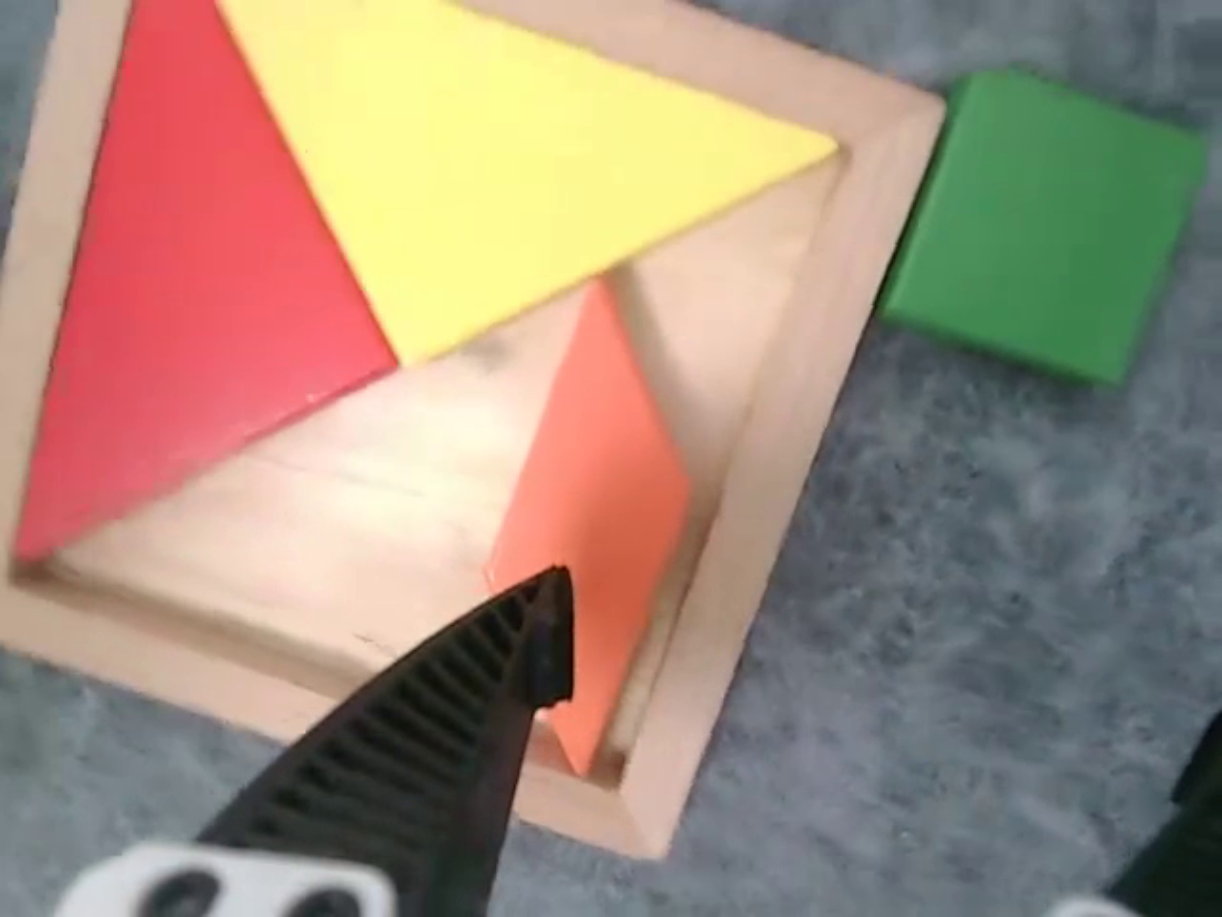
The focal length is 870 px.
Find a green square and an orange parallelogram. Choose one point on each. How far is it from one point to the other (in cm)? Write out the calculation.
Green square: at (1041, 218), depth ~ 12.2 cm
Orange parallelogram: at (602, 461), depth ~ 13.8 cm
Offset in the image plane ~ 7.0 cm
Depth offset = 13.8 - 12.2 = 1.6 cm
Distance = sqrt(offset in the image plane**2 + depth offset**2) = sqrt(7.0**2 + 1.6**2) = 7.2 cm
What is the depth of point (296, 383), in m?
0.135
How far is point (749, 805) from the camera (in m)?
0.146
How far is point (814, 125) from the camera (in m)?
0.125
